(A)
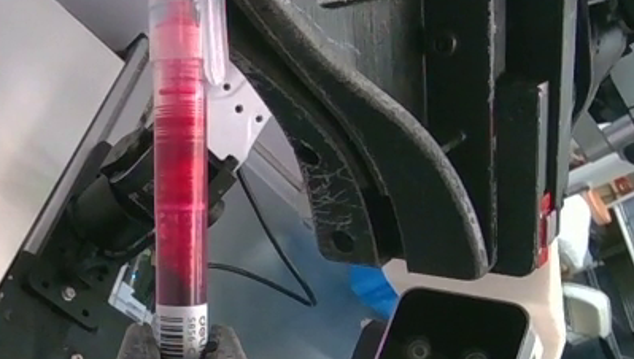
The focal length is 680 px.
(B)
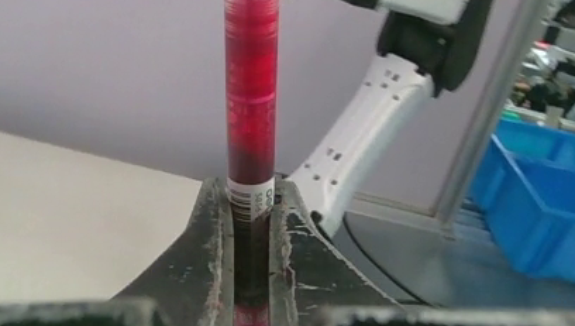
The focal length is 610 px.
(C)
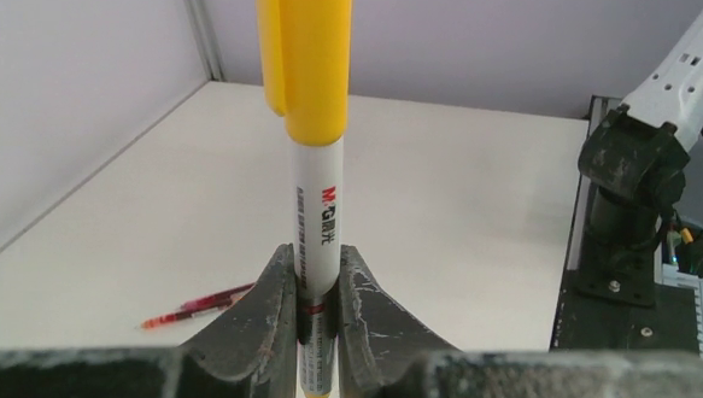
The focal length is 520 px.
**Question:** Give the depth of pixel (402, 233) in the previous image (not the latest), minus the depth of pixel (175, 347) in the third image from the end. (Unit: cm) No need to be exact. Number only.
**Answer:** 79

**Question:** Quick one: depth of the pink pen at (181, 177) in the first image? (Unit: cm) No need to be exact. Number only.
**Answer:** 12

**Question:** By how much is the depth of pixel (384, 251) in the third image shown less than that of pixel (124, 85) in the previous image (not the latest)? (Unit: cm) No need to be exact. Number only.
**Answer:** 27

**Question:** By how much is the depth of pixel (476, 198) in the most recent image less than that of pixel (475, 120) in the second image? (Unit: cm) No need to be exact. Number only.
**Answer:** 20

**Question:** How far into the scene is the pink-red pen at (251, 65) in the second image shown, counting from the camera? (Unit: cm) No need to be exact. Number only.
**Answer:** 11

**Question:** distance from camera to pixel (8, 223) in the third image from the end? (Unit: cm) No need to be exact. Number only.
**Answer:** 52

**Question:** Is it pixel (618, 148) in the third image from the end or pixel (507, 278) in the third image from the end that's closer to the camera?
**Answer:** pixel (507, 278) in the third image from the end

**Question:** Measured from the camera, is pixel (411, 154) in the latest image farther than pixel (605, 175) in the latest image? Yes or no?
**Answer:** Yes.

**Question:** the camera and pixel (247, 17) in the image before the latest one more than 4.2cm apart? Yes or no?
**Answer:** Yes.

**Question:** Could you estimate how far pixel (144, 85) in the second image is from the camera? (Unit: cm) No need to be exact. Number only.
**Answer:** 89

